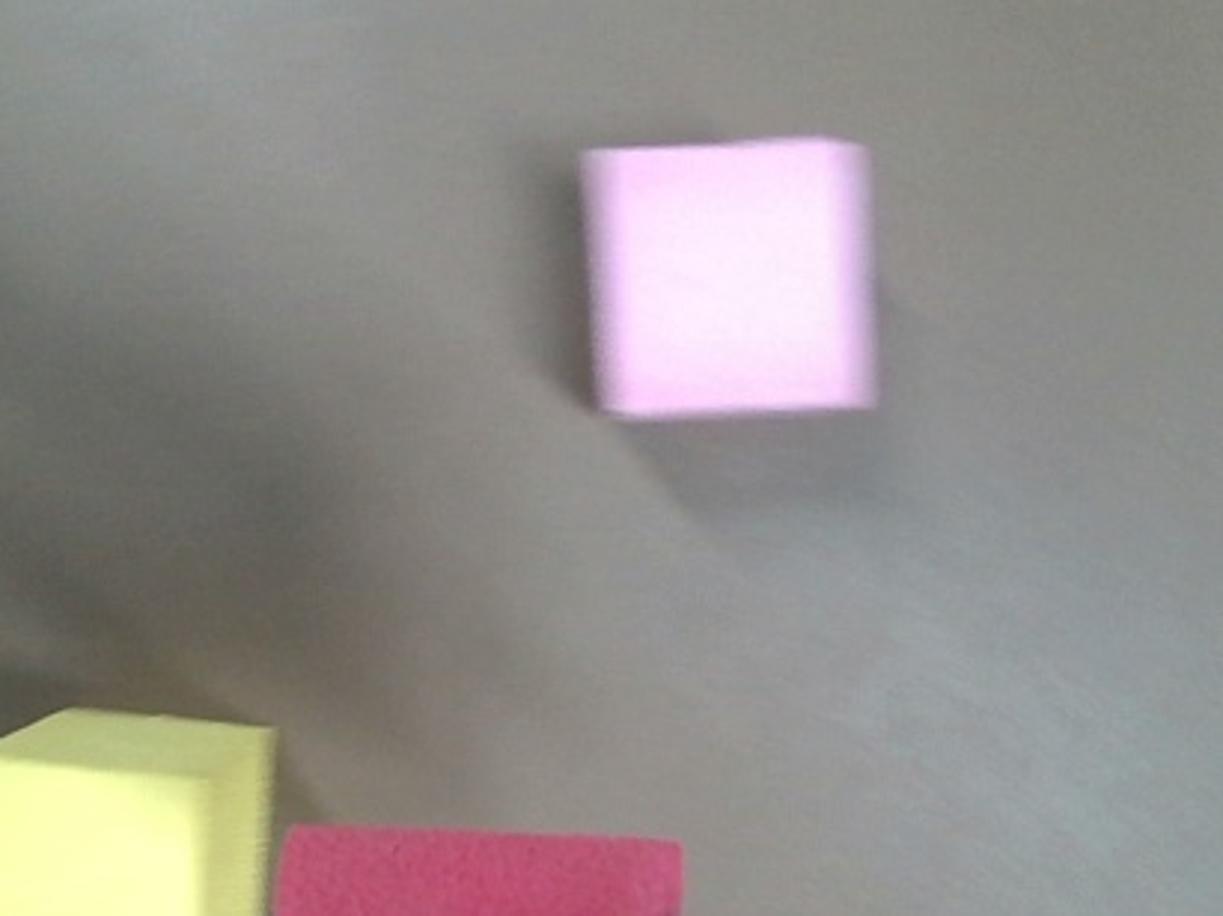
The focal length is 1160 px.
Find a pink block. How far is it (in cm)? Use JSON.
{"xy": [730, 251], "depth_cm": 27.4}
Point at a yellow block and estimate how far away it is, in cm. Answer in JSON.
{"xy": [108, 831], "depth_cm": 29.2}
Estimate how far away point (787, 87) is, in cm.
32.8
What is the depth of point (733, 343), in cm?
27.5
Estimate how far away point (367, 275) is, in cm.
33.6
